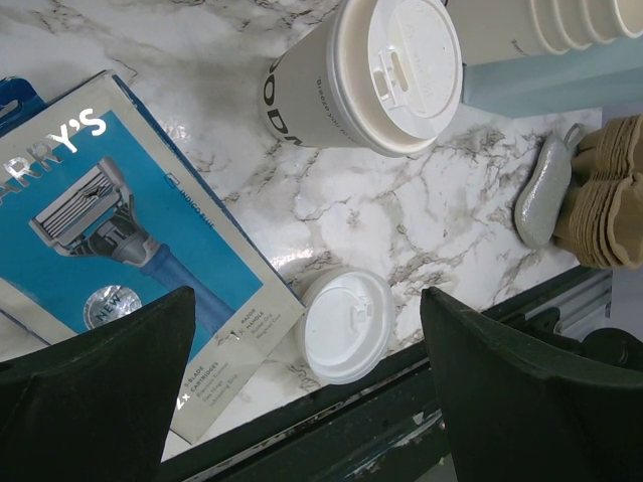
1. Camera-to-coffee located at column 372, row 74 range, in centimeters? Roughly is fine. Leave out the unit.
18
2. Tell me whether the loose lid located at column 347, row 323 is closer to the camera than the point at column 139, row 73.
nope
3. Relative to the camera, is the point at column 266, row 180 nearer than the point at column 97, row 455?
nope
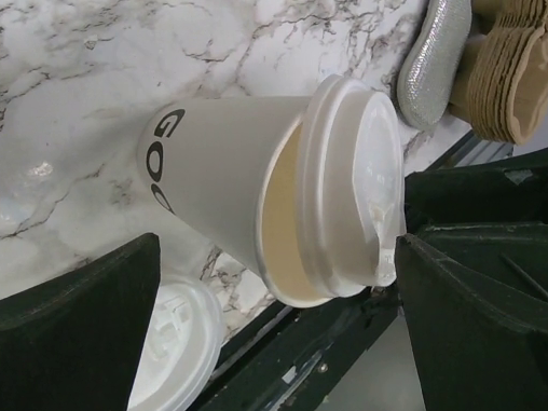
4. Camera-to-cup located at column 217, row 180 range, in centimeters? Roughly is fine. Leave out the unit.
16
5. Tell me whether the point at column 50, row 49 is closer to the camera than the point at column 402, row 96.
yep
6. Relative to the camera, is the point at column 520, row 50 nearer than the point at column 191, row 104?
nope
